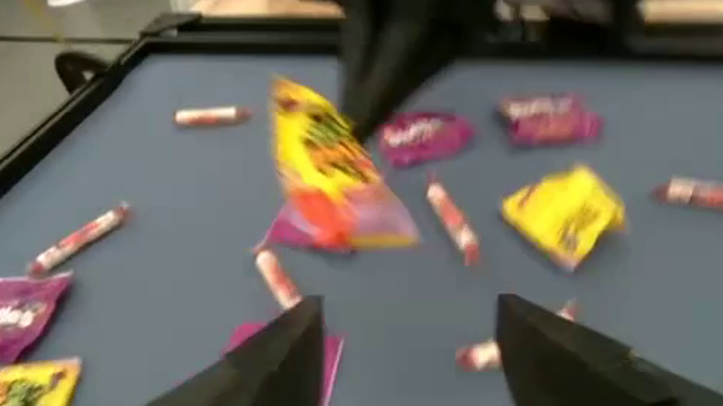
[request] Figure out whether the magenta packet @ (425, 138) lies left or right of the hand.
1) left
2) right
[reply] 2
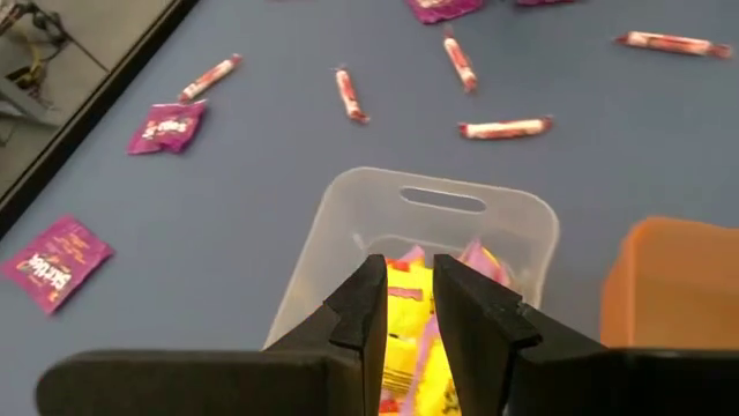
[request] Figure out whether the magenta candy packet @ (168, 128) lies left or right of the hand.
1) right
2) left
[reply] 2
